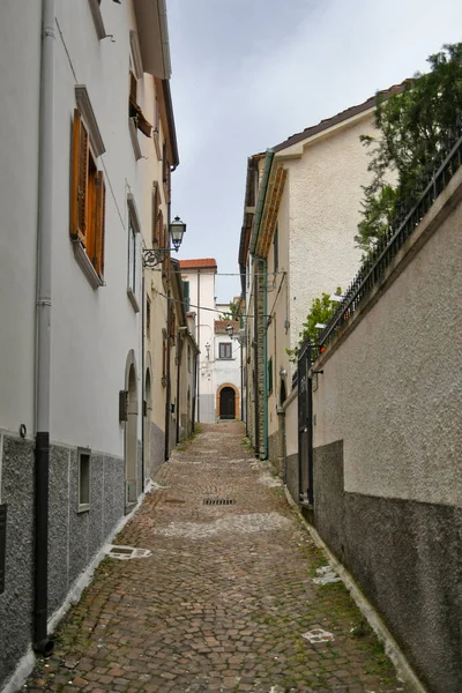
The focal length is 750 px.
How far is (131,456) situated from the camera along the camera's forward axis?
40.4 ft

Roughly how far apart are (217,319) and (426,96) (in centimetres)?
4589

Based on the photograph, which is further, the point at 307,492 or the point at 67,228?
the point at 307,492

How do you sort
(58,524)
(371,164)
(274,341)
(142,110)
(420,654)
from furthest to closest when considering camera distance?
(274,341) → (142,110) → (371,164) → (58,524) → (420,654)

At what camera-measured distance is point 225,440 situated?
2795cm

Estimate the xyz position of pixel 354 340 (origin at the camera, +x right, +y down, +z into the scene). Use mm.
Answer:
(1162, -60, 7070)

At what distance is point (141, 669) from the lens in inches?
211

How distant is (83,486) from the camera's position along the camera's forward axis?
7609 mm

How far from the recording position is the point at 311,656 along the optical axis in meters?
5.49

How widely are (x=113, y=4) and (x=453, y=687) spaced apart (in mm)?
8816

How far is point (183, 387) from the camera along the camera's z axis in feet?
98.2

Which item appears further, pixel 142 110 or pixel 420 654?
pixel 142 110

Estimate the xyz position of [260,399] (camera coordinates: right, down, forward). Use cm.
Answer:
(89, 160, 2273)

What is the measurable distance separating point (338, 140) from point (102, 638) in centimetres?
1263

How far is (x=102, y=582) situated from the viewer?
752 cm

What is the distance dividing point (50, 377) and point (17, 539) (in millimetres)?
1346

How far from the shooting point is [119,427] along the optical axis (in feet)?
33.8

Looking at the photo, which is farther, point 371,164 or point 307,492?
point 307,492

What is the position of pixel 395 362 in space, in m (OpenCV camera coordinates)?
(1.18, 0.11, 5.35)

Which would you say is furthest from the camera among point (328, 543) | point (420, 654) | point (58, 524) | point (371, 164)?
point (328, 543)

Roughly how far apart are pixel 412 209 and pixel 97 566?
5.30 meters

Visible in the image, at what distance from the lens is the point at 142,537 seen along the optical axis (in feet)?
32.4

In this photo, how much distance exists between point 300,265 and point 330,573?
8.77 metres
